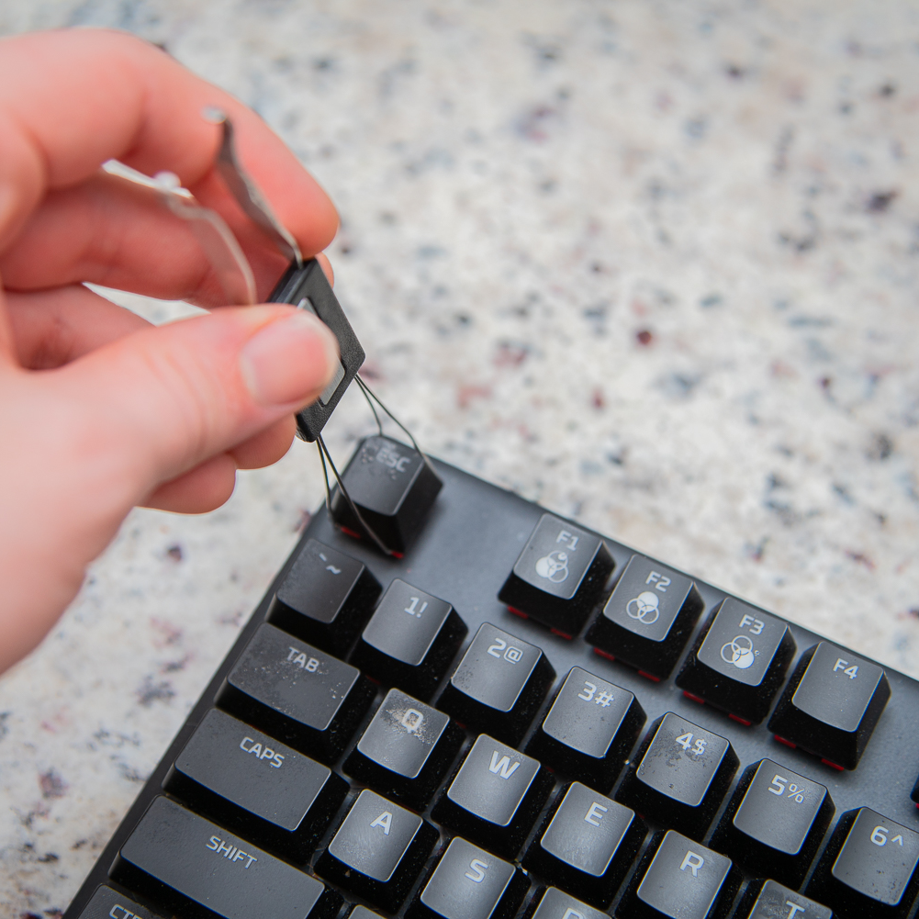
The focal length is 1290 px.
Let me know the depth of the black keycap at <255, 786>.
About 8.8in
